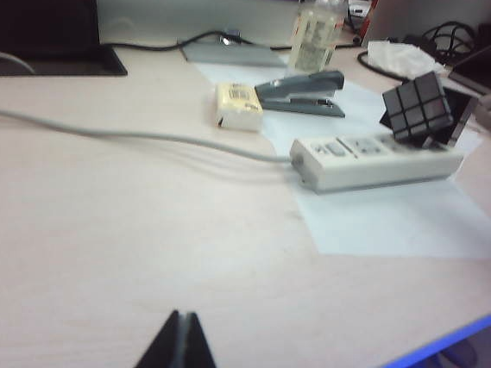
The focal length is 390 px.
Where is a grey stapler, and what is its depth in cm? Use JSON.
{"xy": [305, 94], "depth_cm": 53.4}
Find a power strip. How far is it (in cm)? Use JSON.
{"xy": [330, 163], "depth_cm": 37.7}
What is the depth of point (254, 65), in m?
0.678
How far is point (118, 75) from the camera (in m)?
0.543
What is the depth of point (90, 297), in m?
0.254
